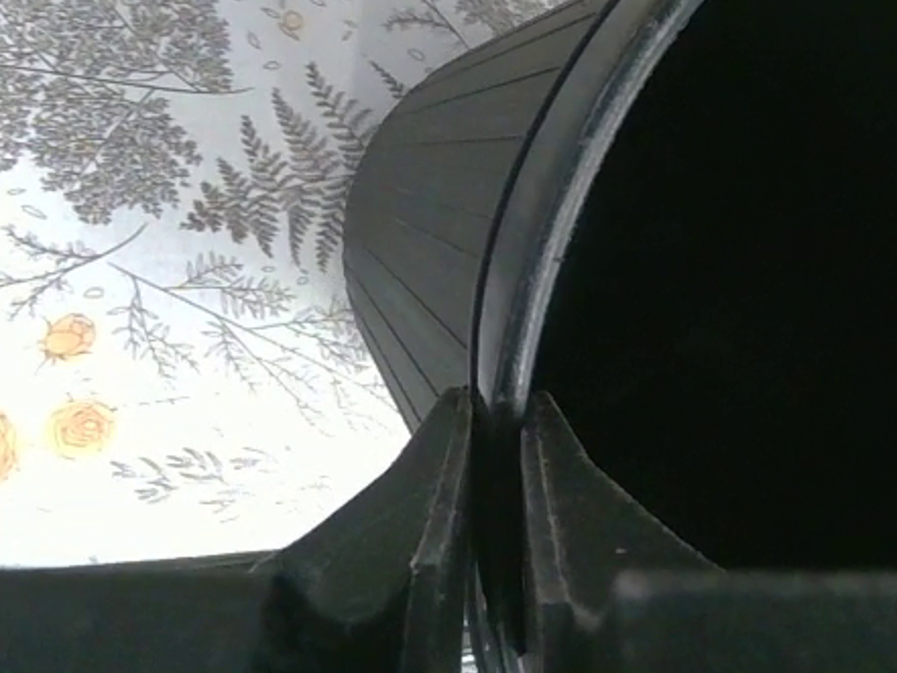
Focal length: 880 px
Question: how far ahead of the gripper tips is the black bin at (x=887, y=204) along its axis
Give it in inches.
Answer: 4.0 in

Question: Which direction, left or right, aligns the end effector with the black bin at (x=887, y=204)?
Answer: Right

